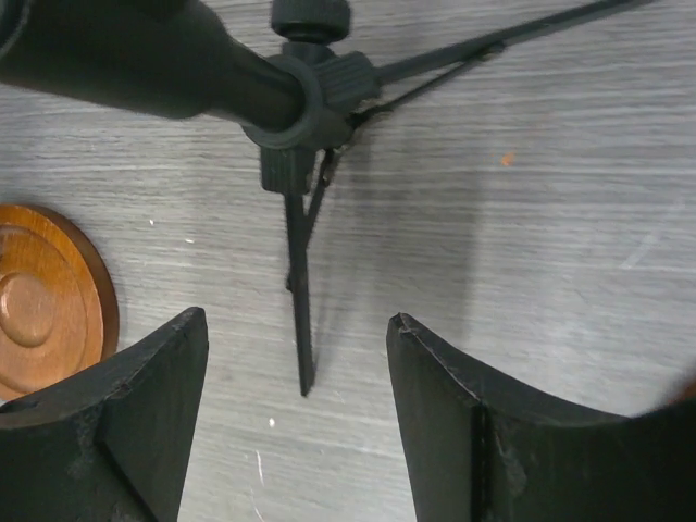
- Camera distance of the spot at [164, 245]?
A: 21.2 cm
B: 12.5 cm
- A
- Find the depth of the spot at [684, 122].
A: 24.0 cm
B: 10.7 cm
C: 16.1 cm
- C
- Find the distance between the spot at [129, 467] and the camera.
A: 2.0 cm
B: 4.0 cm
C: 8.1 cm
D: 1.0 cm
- C
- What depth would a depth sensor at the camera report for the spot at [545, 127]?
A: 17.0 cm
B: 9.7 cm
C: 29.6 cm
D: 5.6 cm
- A
